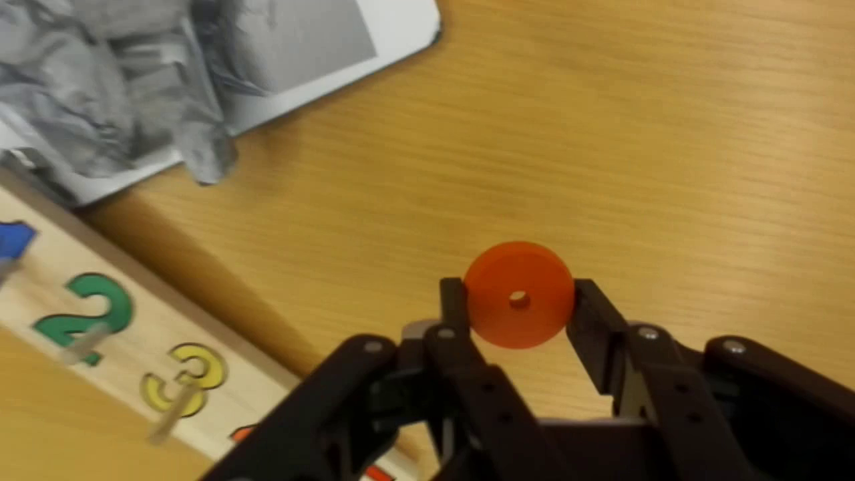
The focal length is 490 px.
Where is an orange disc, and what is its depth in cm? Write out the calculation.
Position in the image: (521, 292)
Endpoints: (513, 242), (527, 347)
Apparent span = sqrt((527 - 513)**2 + (347 - 242)**2) = 106 px
True span ~ 3.6 cm
Depth = focal length * true span / apparent span = 490 * 3.6 / 106 = 16.6 cm
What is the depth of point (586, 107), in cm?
18.8
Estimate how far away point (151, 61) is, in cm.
17.1
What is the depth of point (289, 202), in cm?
20.5
